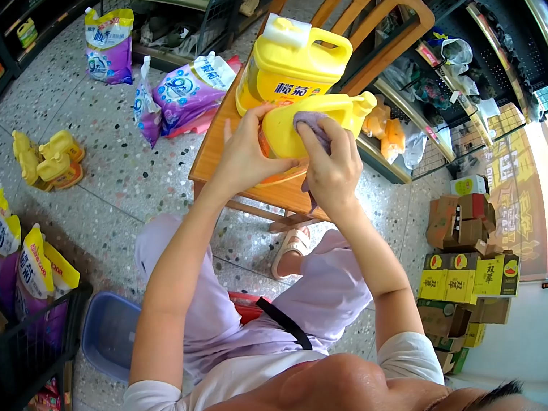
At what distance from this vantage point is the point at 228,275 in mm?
828

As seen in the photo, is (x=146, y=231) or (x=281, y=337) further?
(x=281, y=337)

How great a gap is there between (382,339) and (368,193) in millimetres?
980

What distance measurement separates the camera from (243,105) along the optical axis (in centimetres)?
45.3

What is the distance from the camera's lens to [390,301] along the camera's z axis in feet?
1.005

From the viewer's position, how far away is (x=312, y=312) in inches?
19.80

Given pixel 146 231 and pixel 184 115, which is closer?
pixel 146 231

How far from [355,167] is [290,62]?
0.225 meters

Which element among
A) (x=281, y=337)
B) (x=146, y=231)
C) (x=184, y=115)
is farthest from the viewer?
(x=184, y=115)

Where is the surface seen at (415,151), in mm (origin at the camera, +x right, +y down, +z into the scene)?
(820, -323, 1075)

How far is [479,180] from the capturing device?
4.417 ft

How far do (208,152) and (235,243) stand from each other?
1.585 feet

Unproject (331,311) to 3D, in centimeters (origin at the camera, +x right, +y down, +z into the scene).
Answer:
(13.9, 25.9, 48.5)

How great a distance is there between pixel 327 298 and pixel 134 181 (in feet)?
2.617

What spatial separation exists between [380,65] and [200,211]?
0.553 m

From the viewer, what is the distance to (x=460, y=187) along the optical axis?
5.051ft

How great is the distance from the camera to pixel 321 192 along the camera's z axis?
0.885 feet

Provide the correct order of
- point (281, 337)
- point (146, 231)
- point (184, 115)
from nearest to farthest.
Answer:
point (146, 231)
point (281, 337)
point (184, 115)

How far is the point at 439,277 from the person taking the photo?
1133 millimetres

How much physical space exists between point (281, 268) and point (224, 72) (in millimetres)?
793

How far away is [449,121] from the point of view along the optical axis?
2.891ft

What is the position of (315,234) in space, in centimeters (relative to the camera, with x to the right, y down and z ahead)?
(18.5, 12.7, 97.4)
